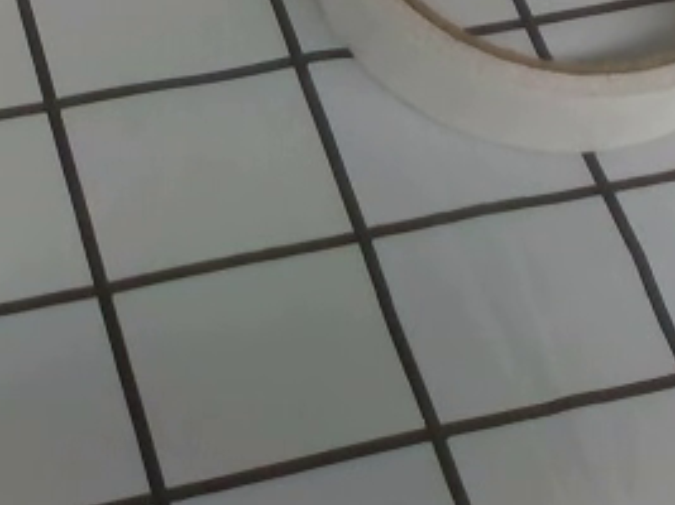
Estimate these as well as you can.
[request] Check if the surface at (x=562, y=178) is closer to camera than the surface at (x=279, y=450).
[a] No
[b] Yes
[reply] a
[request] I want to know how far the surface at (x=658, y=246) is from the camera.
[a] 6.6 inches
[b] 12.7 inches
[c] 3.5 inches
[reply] b
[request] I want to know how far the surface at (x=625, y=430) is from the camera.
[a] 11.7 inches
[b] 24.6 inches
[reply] a
